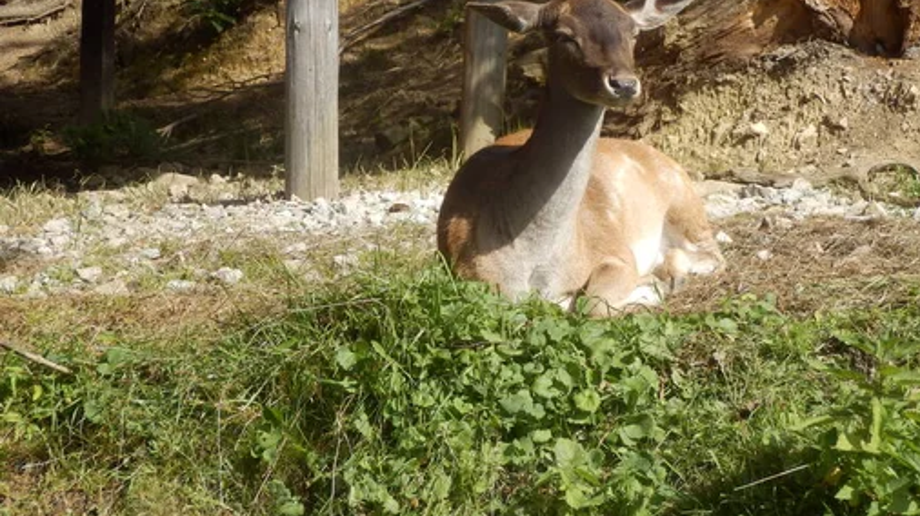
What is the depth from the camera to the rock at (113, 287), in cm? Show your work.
Edges: (92, 290), (129, 288)
Physical size across the line of sight ≈ 17.9 cm
Apparent size = sqrt((129 - 92)^2 + (290 - 288)^2) = 37 px
Focal length ≈ 1600 px
Distance from the camera = focal length * physical size / apparent size = 1600 * 17.9 / 37 = 774.1 cm
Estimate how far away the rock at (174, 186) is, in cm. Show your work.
Edges: (150, 181), (192, 189)
Physical size across the line of sight ≈ 30.3 cm
Apparent size = sqrt((192 - 150)^2 + (189 - 181)^2) = 43 px
Distance from the camera = focal length * physical size / apparent size = 1600 * 30.3 / 43 = 1127.4 cm
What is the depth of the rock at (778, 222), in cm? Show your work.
Edges: (759, 223), (794, 223)
Physical size across the line of sight ≈ 19.3 cm
Apparent size = 794 - 759 = 35 px
Distance from the camera = focal length * physical size / apparent size = 1600 * 19.3 / 35 = 882.3 cm
